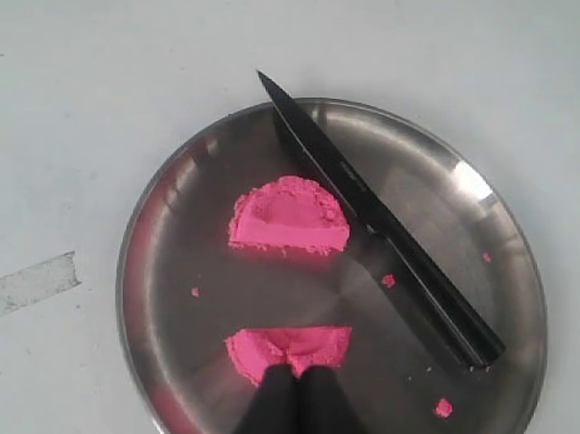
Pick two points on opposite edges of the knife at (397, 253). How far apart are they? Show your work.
Real size ~ 20.7 cm
Edges: (275, 111), (491, 363)
Size in pixels = sqrt((491 - 275)**2 + (363 - 111)**2) = 332 px
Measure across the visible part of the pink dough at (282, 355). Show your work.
Real size ~ 6.4 cm
Edges: (230, 358), (345, 352)
Size in pixels = sqrt((345 - 230)**2 + (358 - 352)**2) = 115 px
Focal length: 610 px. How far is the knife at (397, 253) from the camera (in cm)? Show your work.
Depth = focal length * real size / size in pixels = 610 * 20.7 / 332 = 38.0 cm
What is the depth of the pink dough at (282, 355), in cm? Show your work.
Depth = focal length * real size / size in pixels = 610 * 6.4 / 115 = 33.9 cm
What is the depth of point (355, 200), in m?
0.384
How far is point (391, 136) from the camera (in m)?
0.415
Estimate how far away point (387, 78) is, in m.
0.447
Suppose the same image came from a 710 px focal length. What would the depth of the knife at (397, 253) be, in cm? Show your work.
Depth = focal length * real size / size in pixels = 710 * 20.7 / 332 = 44.3 cm
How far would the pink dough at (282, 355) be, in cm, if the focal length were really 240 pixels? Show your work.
Depth = focal length * real size / size in pixels = 240 * 6.4 / 115 = 13.4 cm
